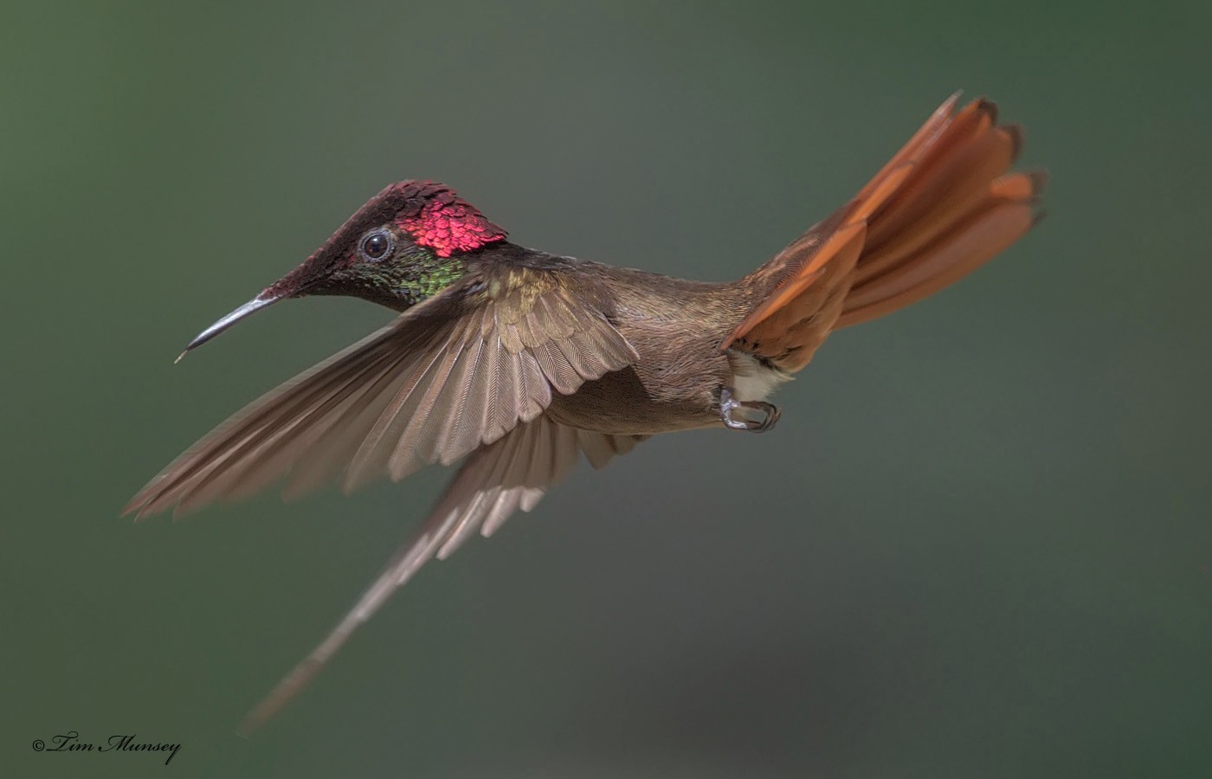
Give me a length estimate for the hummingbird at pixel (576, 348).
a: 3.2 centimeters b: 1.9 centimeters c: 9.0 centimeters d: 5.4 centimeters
c
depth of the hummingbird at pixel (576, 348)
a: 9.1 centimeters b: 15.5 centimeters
b
